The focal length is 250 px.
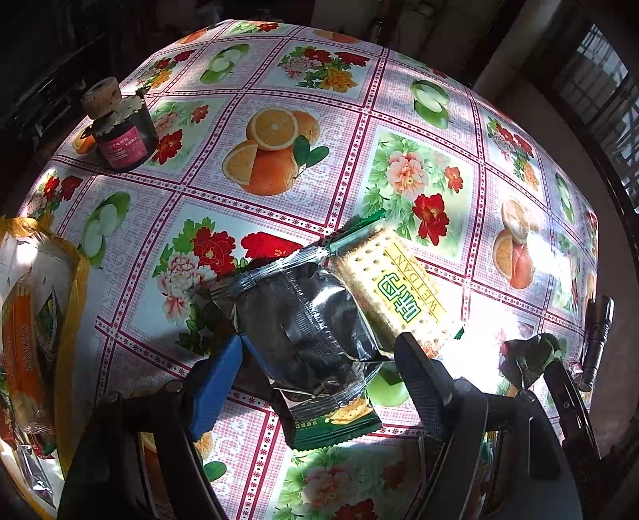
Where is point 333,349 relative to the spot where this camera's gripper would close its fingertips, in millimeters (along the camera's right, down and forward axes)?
(7, 4, -16)

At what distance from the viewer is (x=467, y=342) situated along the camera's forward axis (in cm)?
16.5

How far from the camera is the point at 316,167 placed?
7.34 inches

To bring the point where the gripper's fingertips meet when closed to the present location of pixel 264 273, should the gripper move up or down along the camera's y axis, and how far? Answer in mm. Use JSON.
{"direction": "up", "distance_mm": 33}

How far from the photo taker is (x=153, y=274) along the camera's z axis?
0.474 feet

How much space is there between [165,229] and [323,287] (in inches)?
4.96

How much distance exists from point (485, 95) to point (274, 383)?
6.750 ft

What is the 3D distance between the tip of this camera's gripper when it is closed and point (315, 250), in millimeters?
51

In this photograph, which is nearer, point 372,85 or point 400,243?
point 400,243

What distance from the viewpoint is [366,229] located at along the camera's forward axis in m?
0.161

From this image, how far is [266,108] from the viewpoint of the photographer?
19.1 centimetres

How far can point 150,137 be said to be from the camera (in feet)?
0.538

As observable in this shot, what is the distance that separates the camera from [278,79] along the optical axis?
0.197 metres

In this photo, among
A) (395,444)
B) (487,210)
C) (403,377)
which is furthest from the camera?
(487,210)

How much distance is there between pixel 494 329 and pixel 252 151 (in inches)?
10.35

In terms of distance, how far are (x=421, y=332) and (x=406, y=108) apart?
0.207 m

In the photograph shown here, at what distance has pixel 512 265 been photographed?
182mm

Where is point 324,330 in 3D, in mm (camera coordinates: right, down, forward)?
(3, 30, 117)

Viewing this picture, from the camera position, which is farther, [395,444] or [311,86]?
[311,86]

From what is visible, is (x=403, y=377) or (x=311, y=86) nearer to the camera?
(x=403, y=377)

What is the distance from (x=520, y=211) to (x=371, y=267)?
7.60 inches

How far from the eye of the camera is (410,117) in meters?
0.193

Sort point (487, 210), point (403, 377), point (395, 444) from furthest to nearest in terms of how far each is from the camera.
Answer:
point (487, 210), point (395, 444), point (403, 377)

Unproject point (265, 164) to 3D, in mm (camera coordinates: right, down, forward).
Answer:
(-44, -86, 184)

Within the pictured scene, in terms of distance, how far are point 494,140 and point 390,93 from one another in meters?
0.134

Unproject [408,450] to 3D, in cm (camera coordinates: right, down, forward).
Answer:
(6.3, 12.7, 13.0)

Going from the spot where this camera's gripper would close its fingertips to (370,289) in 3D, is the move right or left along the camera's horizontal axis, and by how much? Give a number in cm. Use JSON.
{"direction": "right", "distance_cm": 3.1}
